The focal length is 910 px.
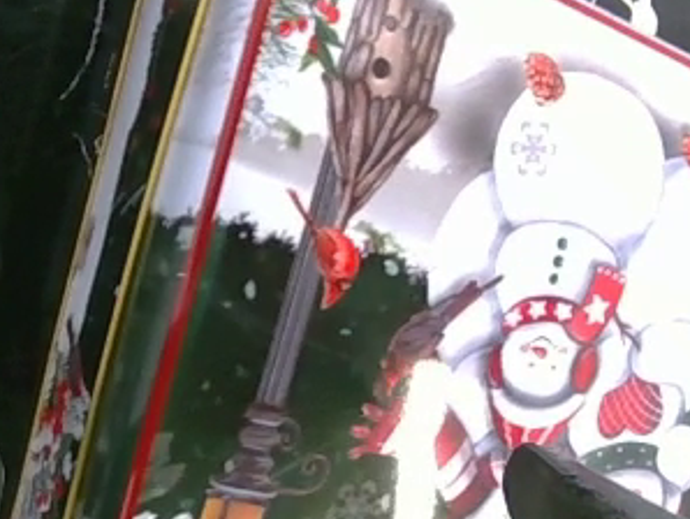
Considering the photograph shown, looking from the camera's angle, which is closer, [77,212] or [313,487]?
[313,487]

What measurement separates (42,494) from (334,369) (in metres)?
0.064

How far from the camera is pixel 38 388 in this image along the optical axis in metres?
0.194

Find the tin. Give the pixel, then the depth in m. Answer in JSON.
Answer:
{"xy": [494, 249], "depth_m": 0.173}

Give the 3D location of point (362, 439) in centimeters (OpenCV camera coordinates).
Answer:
(0.3, 3.3, 16.4)

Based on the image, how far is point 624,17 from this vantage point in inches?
10.81

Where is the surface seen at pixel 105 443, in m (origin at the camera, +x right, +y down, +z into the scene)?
(-0.040, 0.031, 0.146)

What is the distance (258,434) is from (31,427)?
0.227ft

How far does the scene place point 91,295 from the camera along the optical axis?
169 millimetres

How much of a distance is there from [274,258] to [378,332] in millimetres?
25

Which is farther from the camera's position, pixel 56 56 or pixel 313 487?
pixel 56 56

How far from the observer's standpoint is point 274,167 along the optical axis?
14.9 centimetres

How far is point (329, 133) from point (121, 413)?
2.27 inches

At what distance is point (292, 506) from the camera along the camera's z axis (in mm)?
159

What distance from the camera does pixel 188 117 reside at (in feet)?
0.476

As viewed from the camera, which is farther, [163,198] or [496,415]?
[496,415]

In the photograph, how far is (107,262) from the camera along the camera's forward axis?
16.3 centimetres

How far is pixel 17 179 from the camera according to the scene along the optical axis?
186 millimetres
